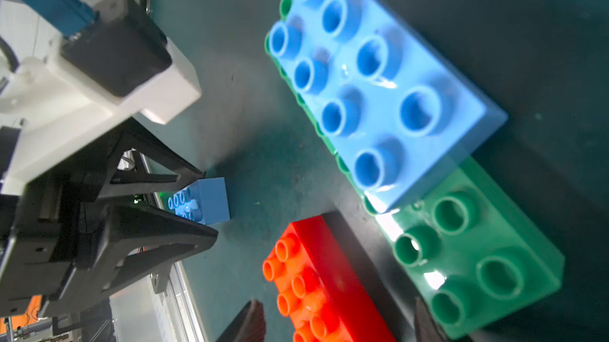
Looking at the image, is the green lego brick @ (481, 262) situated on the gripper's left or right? right
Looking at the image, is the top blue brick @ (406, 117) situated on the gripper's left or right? right
